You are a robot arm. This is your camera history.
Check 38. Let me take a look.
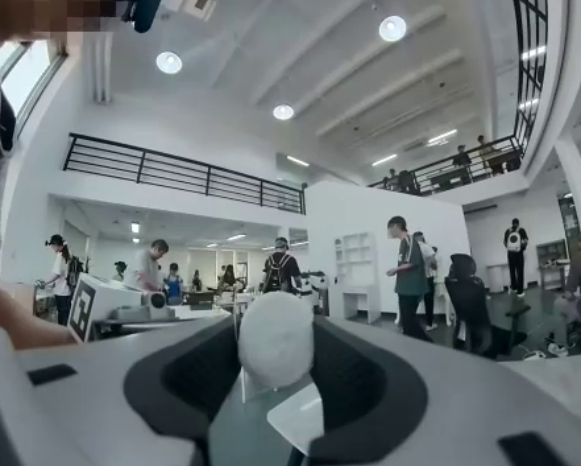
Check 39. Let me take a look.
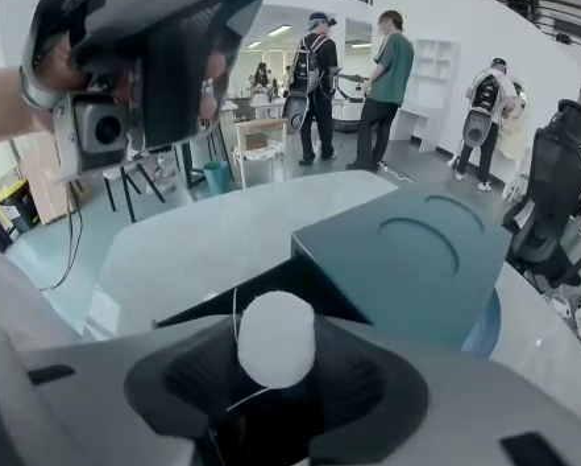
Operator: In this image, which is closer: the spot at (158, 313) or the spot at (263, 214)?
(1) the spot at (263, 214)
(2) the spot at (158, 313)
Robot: (2)
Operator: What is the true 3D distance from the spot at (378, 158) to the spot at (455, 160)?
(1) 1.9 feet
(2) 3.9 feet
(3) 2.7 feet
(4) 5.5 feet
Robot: (4)
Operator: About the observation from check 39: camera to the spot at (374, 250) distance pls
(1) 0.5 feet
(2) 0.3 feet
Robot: (1)
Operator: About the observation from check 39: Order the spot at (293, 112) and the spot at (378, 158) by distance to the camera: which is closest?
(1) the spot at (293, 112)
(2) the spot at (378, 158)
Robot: (1)
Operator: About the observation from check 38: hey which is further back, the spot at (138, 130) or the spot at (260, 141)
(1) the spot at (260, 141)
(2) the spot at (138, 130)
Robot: (1)
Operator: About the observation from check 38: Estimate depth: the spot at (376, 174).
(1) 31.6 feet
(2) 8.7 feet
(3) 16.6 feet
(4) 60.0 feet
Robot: (1)
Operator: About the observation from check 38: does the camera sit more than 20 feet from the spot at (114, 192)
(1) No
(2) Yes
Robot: (1)
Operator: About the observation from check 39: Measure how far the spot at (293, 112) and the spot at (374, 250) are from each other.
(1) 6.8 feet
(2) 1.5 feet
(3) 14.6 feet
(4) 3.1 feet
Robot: (1)
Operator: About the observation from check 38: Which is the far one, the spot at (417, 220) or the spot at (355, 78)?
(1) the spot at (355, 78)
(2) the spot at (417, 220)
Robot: (1)
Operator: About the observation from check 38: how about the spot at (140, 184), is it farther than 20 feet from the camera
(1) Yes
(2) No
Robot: (2)
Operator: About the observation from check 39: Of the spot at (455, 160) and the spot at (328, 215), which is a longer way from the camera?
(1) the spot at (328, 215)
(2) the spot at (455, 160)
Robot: (2)
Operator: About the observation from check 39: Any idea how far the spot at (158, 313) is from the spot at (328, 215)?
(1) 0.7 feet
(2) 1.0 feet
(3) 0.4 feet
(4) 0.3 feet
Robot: (2)
